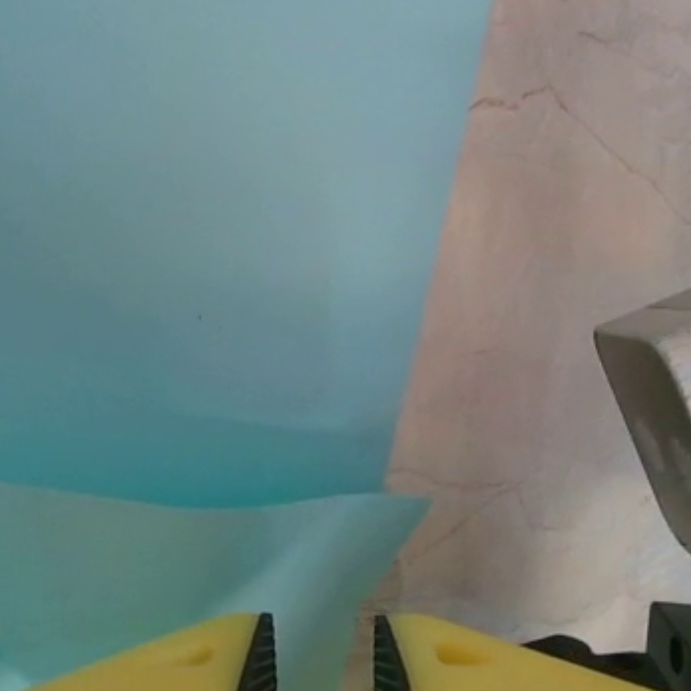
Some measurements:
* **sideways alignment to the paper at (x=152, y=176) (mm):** 21 to the left
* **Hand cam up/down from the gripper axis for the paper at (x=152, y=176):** up
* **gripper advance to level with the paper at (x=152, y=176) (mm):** 30
